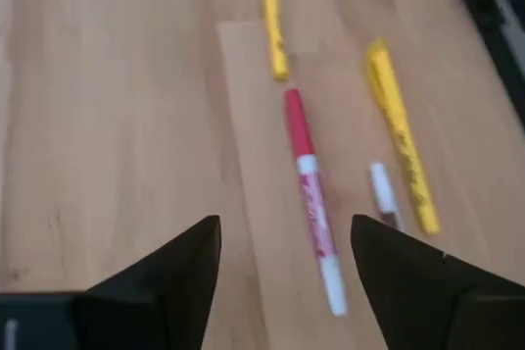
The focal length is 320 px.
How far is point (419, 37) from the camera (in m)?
0.237
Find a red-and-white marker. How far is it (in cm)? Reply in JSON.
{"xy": [311, 209], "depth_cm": 18.5}
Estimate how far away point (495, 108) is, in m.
0.222
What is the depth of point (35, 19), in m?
0.221
